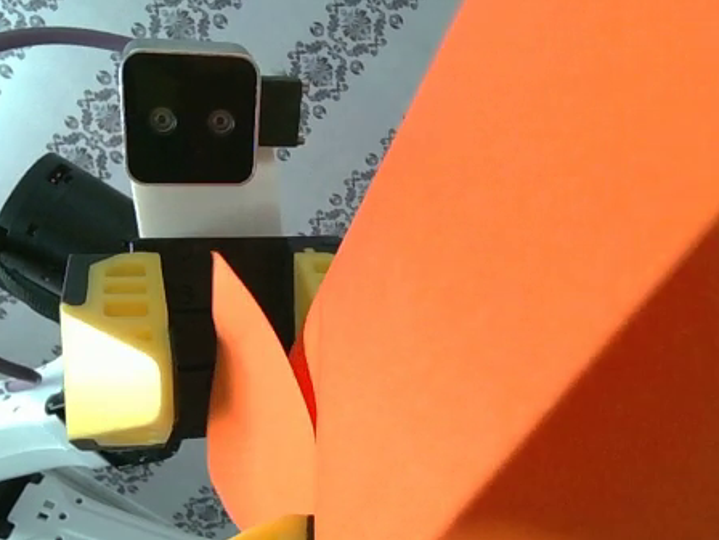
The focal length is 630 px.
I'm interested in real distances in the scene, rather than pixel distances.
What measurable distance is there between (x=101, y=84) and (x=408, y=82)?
0.32m

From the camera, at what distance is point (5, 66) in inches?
23.80

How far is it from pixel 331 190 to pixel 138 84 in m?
0.53

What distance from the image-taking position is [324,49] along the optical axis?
67.1cm

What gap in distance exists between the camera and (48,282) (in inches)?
10.58

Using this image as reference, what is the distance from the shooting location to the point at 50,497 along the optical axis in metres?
0.47

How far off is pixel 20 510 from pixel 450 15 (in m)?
0.61

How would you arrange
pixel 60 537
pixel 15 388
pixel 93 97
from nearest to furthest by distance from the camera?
1. pixel 15 388
2. pixel 60 537
3. pixel 93 97

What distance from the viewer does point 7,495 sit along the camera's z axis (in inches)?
17.51

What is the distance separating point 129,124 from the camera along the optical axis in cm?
19.8

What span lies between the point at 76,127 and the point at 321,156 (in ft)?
0.85

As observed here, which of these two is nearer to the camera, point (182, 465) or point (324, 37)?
point (324, 37)

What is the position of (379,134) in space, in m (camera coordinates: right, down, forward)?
(0.021, -0.148, 0.709)

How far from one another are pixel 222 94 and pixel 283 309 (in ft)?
0.24

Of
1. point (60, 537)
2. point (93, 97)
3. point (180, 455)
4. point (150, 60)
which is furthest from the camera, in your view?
point (180, 455)

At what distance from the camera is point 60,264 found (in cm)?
26.4

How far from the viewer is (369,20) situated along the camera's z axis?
26.33 inches

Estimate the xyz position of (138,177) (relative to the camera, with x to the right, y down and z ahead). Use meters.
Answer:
(-0.073, -0.030, 0.206)

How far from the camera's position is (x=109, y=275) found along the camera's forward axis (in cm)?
17.3

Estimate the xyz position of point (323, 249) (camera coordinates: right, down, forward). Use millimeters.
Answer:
(-12, -6, 210)

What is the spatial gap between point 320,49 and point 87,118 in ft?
0.82

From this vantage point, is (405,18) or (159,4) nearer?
(159,4)

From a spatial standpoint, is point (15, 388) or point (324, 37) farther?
point (324, 37)
